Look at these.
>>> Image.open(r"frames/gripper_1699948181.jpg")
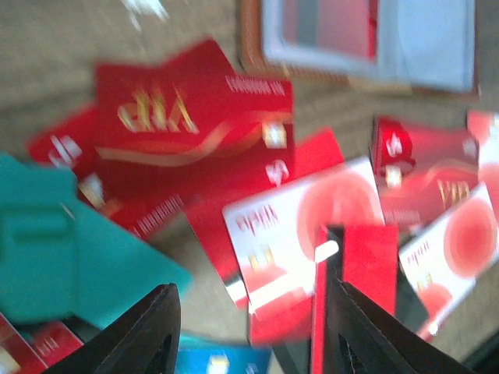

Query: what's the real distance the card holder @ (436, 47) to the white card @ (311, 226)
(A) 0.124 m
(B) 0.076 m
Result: A
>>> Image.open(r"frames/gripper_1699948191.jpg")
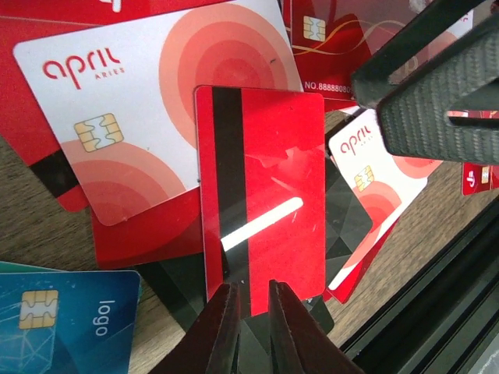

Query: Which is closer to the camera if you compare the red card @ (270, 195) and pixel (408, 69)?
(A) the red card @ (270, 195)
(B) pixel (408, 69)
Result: A
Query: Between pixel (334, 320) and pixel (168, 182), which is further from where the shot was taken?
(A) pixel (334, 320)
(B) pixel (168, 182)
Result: A
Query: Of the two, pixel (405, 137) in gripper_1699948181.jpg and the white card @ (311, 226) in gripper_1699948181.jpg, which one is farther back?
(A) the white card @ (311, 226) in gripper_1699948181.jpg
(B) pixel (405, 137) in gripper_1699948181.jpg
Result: B
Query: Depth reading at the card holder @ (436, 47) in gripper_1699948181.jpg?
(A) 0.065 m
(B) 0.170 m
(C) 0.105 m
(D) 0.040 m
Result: B
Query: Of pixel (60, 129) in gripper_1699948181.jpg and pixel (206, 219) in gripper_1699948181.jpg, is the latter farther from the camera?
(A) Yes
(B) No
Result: A
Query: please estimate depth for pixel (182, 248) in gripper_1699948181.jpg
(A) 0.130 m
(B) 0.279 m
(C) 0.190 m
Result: A
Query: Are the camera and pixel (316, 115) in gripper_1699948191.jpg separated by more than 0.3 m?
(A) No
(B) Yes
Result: A
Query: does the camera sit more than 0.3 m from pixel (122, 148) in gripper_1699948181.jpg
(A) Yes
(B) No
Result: B
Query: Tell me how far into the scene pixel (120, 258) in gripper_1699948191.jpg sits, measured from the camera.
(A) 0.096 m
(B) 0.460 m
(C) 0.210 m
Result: A
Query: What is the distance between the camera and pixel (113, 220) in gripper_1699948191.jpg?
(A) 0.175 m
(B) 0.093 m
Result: B
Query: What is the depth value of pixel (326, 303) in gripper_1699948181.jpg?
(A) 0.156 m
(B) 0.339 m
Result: A
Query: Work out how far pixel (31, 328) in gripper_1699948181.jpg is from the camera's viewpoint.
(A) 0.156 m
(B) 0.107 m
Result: B
